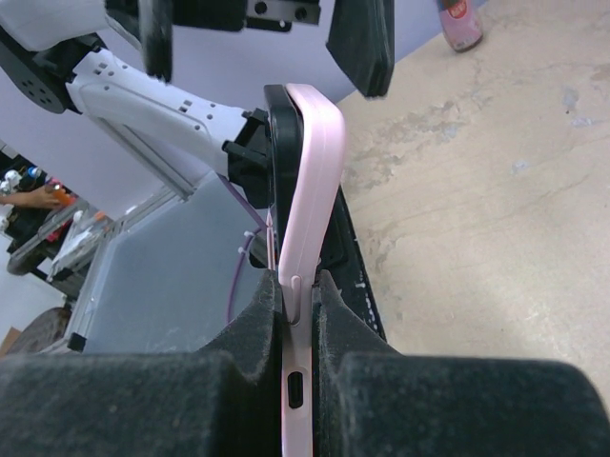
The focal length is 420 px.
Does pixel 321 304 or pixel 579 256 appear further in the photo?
pixel 579 256

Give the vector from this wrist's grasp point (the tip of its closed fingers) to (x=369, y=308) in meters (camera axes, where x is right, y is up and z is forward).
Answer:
(0.065, -0.061, 0.254)

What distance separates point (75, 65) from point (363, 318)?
1.331ft

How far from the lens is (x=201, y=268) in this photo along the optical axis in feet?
2.06

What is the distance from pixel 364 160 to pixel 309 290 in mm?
460

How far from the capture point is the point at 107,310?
726 mm

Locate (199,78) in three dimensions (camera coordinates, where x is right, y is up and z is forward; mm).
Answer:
(-177, 252, 696)

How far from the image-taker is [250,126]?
1.469 feet

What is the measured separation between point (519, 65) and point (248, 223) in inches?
16.18

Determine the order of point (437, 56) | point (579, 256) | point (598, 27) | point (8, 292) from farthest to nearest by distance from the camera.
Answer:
point (8, 292), point (437, 56), point (598, 27), point (579, 256)

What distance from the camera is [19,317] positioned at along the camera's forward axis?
243.1cm

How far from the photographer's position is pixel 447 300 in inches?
14.26

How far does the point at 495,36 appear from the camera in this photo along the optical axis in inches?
21.81

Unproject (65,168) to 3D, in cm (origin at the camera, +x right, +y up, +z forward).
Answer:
(-52.6, 13.3, 90.1)

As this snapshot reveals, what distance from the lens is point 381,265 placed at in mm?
431

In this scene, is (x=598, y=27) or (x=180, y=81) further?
(x=180, y=81)

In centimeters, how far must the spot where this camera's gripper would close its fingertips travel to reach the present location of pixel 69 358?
11.7

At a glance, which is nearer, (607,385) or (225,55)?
(607,385)

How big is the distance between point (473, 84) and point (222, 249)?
411 millimetres

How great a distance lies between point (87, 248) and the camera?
1.06 metres

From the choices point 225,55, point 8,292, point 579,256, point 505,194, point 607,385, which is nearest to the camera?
point 607,385

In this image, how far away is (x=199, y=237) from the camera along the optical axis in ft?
2.26

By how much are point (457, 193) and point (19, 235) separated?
5.104 ft

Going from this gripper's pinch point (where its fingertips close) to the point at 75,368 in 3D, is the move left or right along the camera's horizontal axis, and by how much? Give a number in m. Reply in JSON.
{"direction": "left", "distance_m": 0.017}

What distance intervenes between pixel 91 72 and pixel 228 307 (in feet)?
1.02

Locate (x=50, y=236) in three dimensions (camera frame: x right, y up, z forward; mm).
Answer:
(-839, -27, 1348)

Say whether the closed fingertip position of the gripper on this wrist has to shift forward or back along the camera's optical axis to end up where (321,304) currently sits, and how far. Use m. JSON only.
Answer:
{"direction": "back", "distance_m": 0.043}
